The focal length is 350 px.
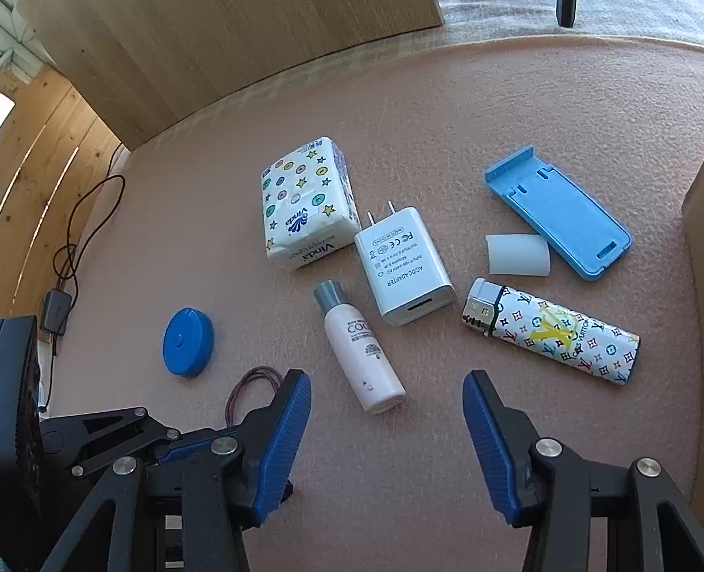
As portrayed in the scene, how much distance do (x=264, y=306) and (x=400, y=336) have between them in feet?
0.311

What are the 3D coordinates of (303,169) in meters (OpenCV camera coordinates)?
(-0.030, -0.070, 0.207)

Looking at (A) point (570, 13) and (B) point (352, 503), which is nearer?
(B) point (352, 503)

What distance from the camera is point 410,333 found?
0.170m

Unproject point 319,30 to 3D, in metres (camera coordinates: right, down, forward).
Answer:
(-0.039, -0.254, 0.287)

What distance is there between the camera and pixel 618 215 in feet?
0.450

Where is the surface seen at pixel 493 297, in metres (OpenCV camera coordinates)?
(0.062, 0.005, 0.147)

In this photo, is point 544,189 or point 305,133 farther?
point 305,133

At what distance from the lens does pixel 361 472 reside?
15.6cm

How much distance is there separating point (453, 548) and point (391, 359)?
0.098m

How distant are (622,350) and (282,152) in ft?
0.881

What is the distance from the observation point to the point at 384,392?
0.480 ft

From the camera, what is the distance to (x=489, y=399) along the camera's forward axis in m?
0.096

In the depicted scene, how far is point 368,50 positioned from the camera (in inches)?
11.18

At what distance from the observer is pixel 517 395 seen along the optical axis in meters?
0.136

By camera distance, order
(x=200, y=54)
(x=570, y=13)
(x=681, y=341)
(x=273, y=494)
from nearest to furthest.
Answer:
(x=273, y=494) < (x=681, y=341) < (x=570, y=13) < (x=200, y=54)

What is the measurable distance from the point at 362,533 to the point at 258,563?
8.0 cm

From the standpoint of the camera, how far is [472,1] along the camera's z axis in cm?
25.2

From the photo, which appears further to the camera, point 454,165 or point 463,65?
point 463,65

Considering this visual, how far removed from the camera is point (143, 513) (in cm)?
5.7

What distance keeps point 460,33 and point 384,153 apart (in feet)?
0.497

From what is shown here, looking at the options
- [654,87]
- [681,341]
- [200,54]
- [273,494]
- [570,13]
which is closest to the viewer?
[273,494]

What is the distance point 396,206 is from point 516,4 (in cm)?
24.8
